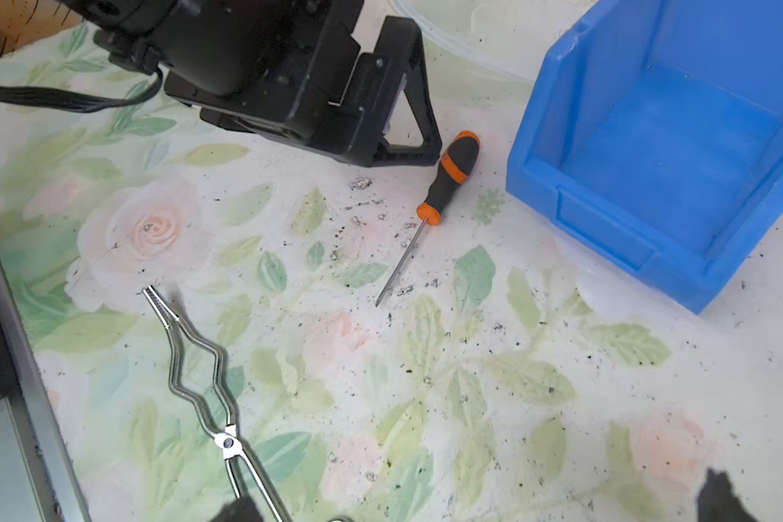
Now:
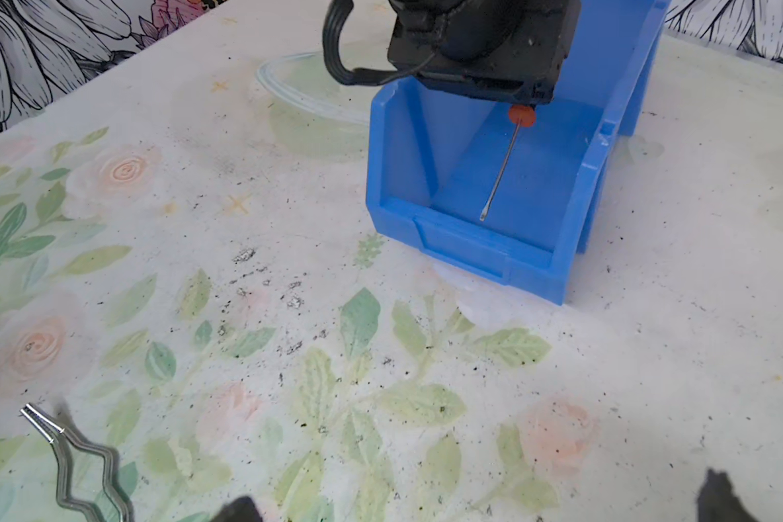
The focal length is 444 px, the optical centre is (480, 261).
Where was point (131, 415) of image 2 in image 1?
[241, 319]
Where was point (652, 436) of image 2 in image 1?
[771, 474]
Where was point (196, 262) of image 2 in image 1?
[312, 180]
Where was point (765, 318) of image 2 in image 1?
out of view
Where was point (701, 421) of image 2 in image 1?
out of view
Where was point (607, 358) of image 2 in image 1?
[731, 379]
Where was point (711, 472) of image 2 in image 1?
out of view
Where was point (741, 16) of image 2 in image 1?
out of view
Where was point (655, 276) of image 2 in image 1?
out of view
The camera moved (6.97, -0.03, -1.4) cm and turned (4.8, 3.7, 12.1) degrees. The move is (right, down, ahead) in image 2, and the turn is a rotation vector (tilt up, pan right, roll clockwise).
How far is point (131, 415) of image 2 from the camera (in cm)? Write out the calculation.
Match in image 1: (241, 319)
Lens distortion: small, but non-square pixels can throw off triangulation
Depth by eye ~ 30.5 cm
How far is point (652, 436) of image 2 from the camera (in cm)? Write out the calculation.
Match in image 1: (771, 474)
Lens distortion: small, but non-square pixels can throw off triangulation
Depth by eye ~ 27.4 cm
